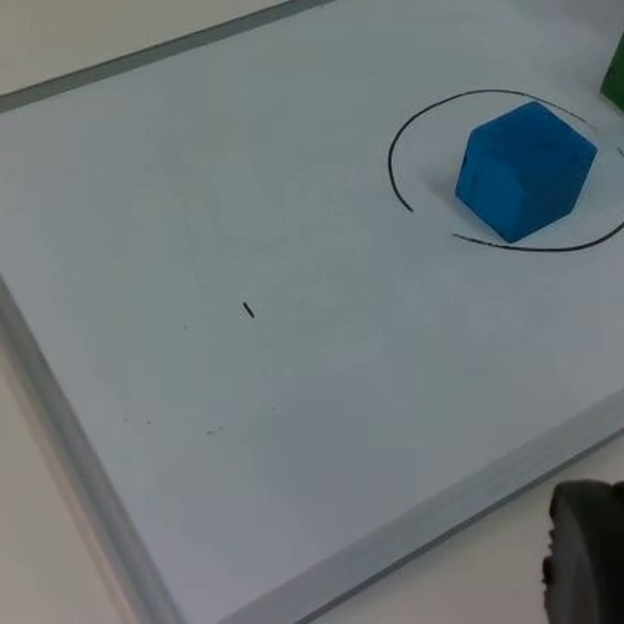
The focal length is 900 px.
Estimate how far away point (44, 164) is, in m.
0.557
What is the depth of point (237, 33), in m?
0.647
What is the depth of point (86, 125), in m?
0.580
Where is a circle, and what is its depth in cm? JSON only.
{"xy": [621, 224], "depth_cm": 52.3}
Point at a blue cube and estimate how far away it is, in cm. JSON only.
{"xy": [526, 165], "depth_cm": 47.8}
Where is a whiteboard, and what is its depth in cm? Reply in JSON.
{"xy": [295, 381], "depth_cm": 45.2}
